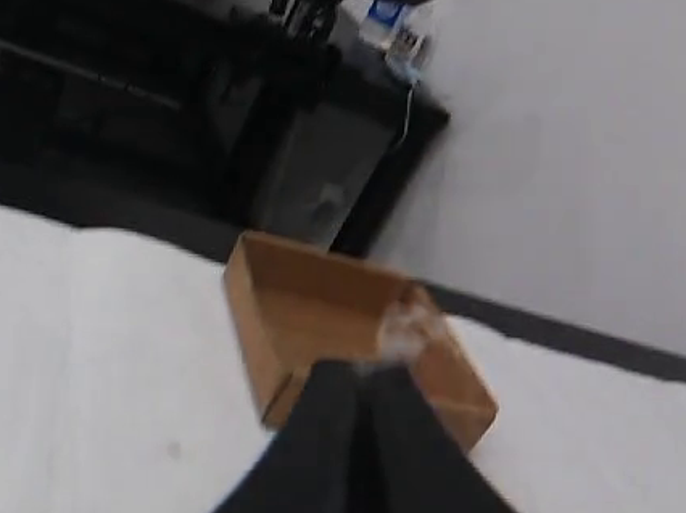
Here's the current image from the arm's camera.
Depth of the box located at (313, 322) from the viewer? Tell me briefly.
=> Roughly 59 cm from the viewpoint.
Tell me the distance between the spot at (636, 221) and the box located at (313, 322). Tell me briefly.
=> I get 62 cm.
I'd like the distance from the camera to the spot at (266, 394). Tell me briefly.
=> The camera is 47 cm from the spot at (266, 394).
Please report how much more distance separates the camera from the spot at (625, 370) than from the spot at (326, 324). Tell me briefly.
=> Just about 22 cm.
What's the camera depth reading for the spot at (641, 53)? Tell me briefly.
=> Depth: 110 cm.
What distance is the spot at (92, 502) from the camera at? Tell me briefly.
=> 37 cm or so.
